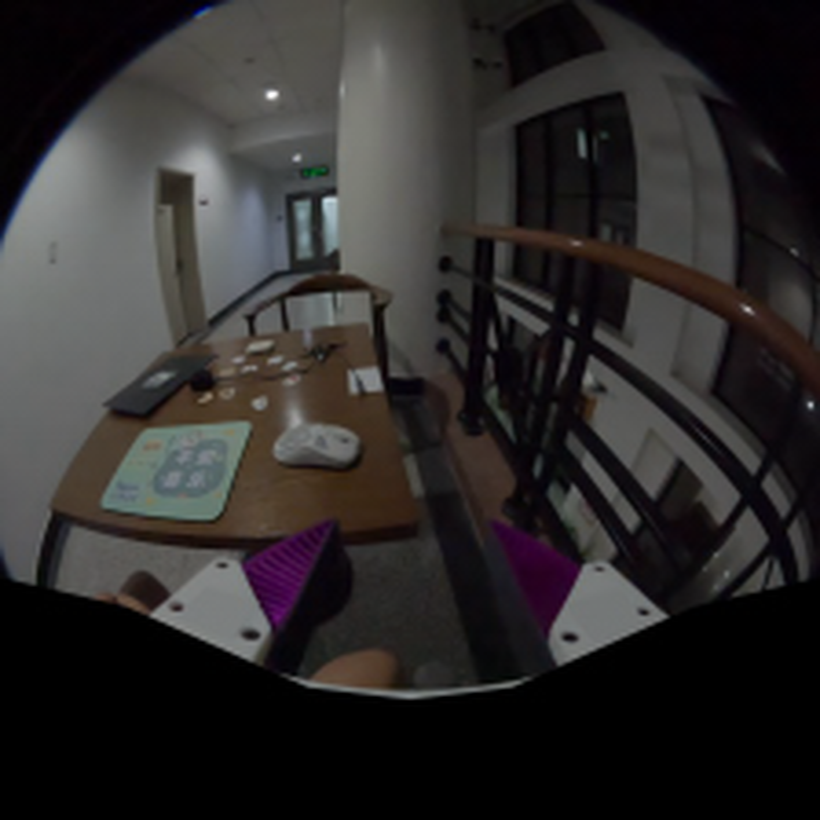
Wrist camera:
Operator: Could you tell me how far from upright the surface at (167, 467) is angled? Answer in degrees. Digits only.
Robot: 89
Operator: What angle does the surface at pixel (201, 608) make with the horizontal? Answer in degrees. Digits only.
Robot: 28
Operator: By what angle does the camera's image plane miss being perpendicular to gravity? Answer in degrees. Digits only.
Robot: 57
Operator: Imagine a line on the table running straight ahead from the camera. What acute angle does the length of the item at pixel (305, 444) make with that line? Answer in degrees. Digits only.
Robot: 86
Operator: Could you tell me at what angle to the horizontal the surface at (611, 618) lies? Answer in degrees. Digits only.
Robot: 27
